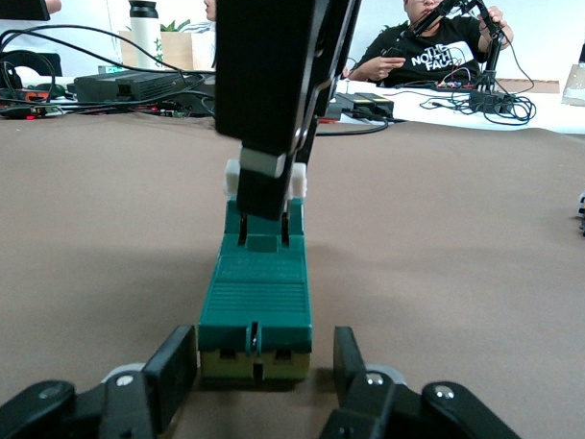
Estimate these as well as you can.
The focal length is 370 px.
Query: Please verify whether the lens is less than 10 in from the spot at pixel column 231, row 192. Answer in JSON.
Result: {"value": true}
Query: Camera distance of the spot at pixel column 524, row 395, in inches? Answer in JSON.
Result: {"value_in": 5.8}
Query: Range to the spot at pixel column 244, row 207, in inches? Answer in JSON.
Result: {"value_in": 6.4}
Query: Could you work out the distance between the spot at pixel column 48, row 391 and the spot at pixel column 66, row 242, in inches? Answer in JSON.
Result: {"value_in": 6.7}
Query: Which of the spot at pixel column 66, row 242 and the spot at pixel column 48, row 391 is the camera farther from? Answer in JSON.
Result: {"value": "spot at pixel column 66, row 242"}
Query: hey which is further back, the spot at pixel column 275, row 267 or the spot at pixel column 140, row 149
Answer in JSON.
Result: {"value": "spot at pixel column 140, row 149"}
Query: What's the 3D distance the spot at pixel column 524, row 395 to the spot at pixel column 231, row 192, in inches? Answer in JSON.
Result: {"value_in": 6.1}
